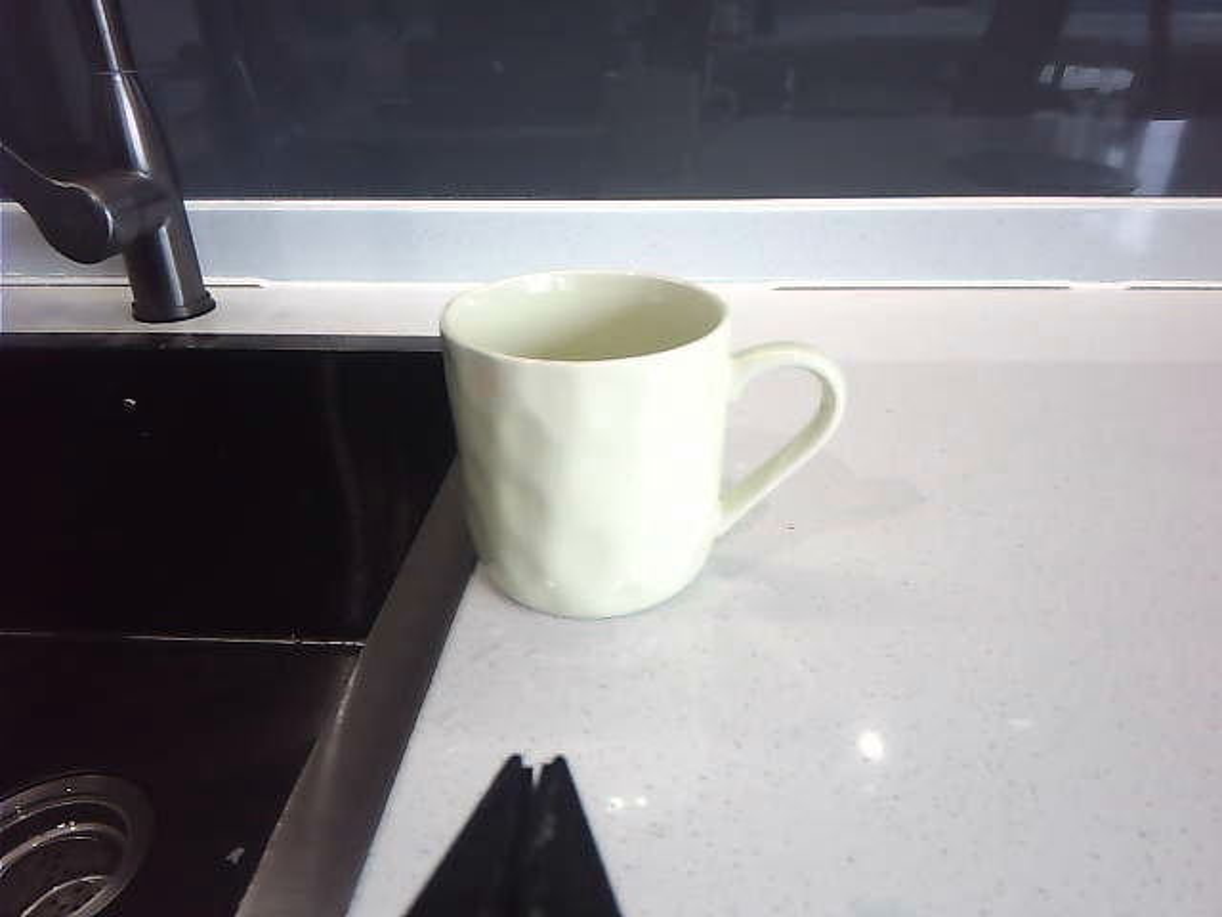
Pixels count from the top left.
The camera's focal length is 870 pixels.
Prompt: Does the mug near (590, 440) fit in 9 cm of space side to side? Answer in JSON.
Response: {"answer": false}

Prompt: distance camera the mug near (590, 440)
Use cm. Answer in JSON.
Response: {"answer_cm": 24.0}

